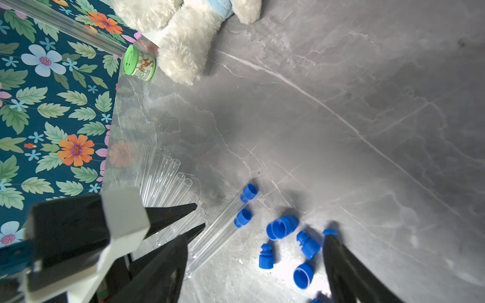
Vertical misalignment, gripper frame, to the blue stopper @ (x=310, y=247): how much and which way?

Offset is 0.055 meters down.

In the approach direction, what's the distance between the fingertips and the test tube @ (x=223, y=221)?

Still 0.104 meters.

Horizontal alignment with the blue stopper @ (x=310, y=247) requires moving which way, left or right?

Going by the photo, right.

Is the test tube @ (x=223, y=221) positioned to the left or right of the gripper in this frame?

I'd say left.

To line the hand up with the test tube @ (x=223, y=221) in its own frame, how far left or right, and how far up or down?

Move 0.039 meters left and 0.101 meters down.

